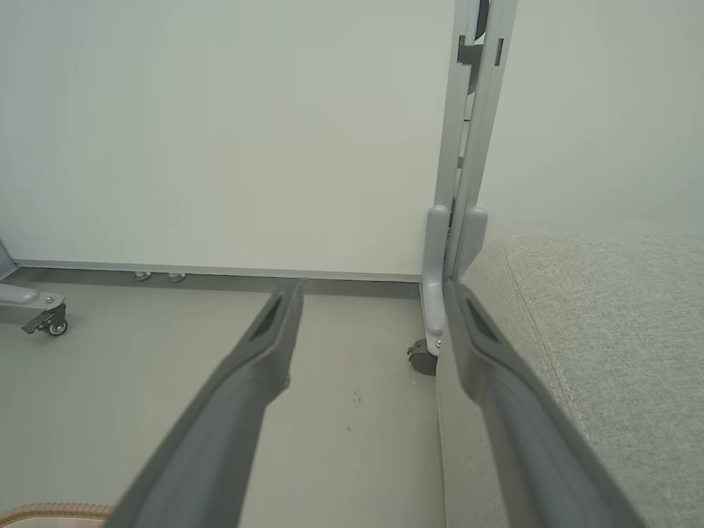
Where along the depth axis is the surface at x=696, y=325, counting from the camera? Roughly 22.4cm.
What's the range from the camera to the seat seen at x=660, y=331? Roughly 22.7cm.
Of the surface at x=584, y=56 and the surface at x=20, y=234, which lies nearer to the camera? The surface at x=584, y=56.
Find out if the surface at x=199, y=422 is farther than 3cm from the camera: Yes.
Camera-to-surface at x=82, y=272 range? Roughly 90.2cm.
